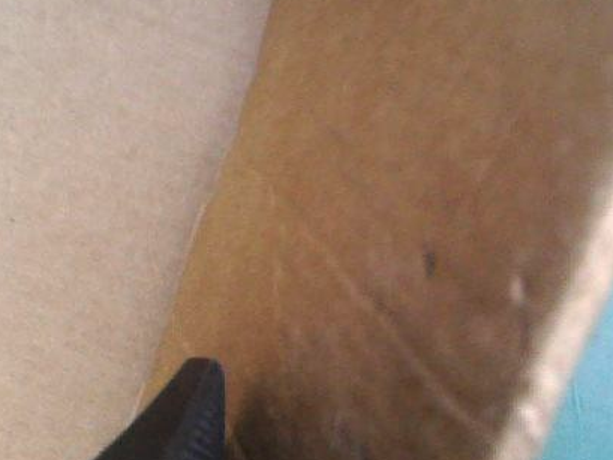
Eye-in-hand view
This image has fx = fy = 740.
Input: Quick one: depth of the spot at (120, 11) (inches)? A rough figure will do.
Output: 6 in.
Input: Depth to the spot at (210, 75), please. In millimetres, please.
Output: 157 mm.
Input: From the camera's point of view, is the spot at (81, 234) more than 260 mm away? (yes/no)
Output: No.
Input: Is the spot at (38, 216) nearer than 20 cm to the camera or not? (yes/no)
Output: Yes.
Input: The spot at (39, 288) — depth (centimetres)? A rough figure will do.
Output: 17 cm.
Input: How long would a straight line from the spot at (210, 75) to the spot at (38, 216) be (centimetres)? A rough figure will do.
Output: 5 cm.
